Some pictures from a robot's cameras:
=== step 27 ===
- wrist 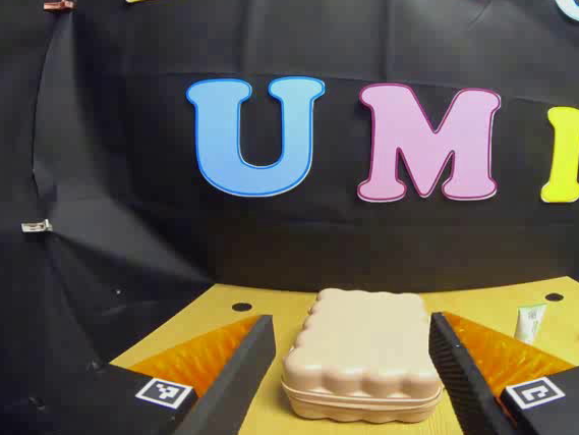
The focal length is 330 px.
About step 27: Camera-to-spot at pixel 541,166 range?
I'd estimate 66.5 cm.
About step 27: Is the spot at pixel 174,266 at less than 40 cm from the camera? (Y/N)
N
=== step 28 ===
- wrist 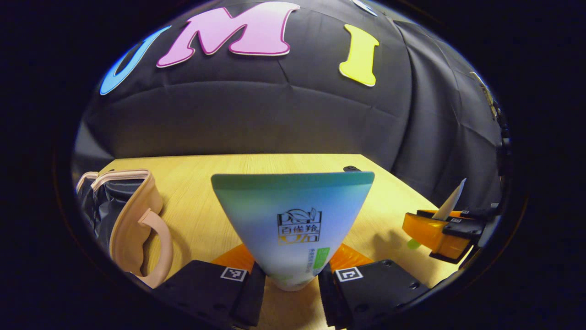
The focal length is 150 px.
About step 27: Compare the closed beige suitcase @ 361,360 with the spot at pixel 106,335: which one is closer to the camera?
The closed beige suitcase @ 361,360 is in front.
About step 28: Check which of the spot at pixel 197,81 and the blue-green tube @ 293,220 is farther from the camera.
The spot at pixel 197,81 is further.
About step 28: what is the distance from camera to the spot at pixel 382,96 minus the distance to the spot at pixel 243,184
It's 34.1 cm deeper.
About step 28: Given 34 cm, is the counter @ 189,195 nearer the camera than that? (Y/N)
Y
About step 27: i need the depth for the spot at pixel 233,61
It's 71.3 cm away.
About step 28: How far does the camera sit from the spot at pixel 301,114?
I'd say 37.6 cm.
